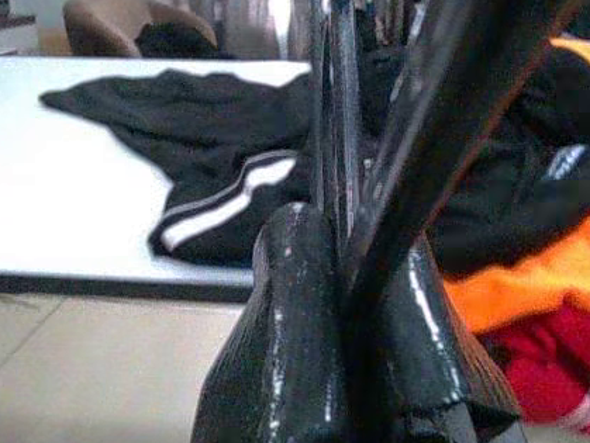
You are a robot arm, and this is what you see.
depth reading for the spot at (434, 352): 63mm
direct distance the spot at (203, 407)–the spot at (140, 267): 274mm
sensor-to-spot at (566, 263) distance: 288mm
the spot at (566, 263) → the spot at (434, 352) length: 255mm
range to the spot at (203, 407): 68mm
